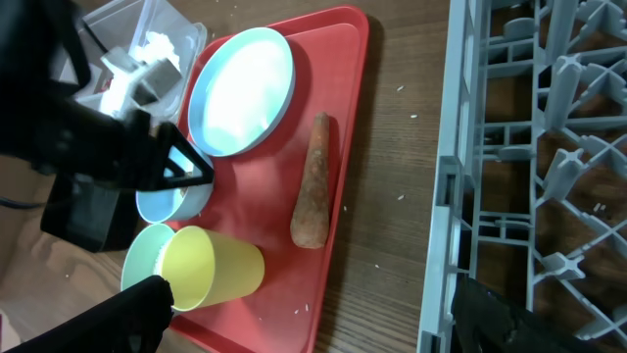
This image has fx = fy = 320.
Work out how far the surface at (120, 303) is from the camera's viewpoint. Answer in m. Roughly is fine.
0.07 meters

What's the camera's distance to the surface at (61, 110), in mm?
238 millimeters

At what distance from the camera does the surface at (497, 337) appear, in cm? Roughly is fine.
7 centimeters

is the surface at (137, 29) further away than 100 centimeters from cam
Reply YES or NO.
NO

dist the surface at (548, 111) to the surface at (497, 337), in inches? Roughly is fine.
8 inches

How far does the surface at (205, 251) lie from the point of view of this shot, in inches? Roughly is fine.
13 inches

